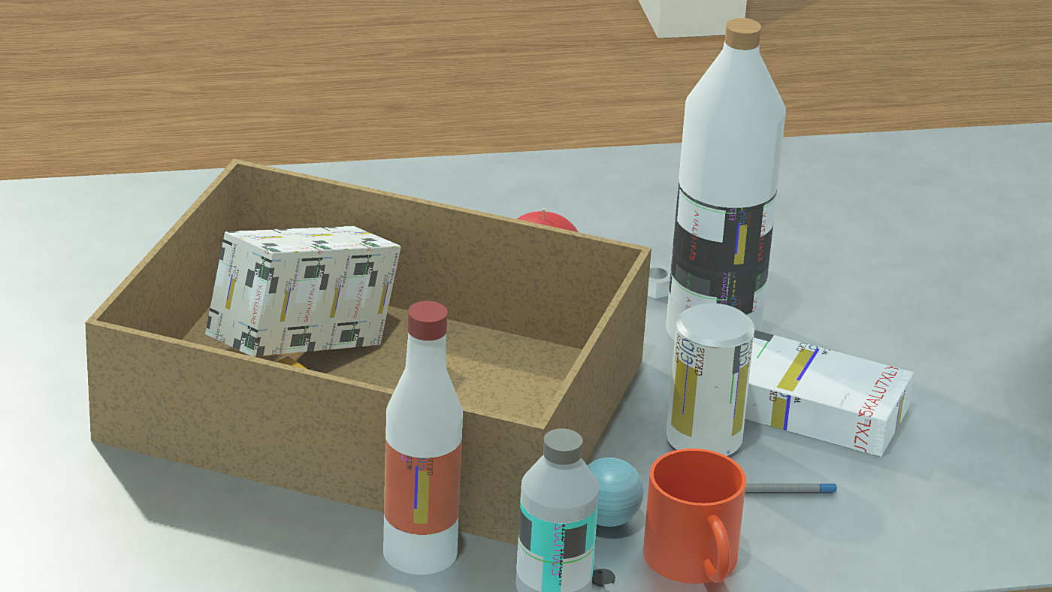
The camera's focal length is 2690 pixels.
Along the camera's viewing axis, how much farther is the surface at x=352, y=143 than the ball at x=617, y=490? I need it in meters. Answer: 2.43 m
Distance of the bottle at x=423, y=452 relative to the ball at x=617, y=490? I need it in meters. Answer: 0.18 m
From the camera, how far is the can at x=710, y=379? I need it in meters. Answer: 2.26 m
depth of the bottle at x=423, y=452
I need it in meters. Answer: 2.09 m
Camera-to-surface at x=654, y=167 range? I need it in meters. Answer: 2.73 m
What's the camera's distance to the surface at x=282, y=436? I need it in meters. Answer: 2.22 m
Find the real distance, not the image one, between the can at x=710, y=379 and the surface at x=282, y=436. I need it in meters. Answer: 0.36 m
